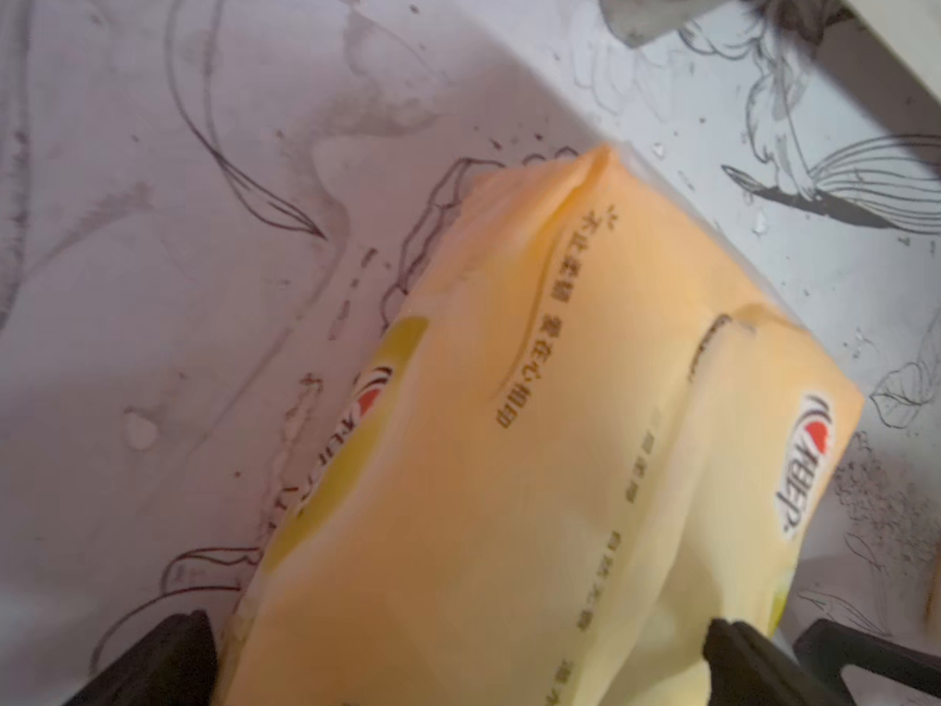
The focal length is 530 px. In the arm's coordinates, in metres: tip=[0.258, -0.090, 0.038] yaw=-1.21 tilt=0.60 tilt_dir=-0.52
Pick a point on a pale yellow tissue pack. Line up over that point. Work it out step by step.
Pale yellow tissue pack: pixel (592, 432)
Spot straight below the gripper: (463, 648)
Gap right in the picture ≈ 0.017 m
Gap up in the picture ≈ 0.039 m
Picture right, in the arm's axes = (cos(yaw), sin(yaw)) = (cos(-1.21), sin(-1.21)) = (0.353, -0.936)
Picture up, in the arm's axes = (-sin(yaw), cos(yaw)) = (0.936, 0.353)
Move = gap right × picture right + gap up × picture up = 0.017 × (0.353, -0.936) + 0.039 × (0.936, 0.353) = (0.043, -0.002) m
Goal = tip + move = (0.258, -0.090) + (0.043, -0.002) = (0.301, -0.092) m
Distance to move = √(0.043² + (-0.002)²) = 0.043 m
Lined up before moving (within 0.02 m)? 0.043 ≥ 0.02, so no
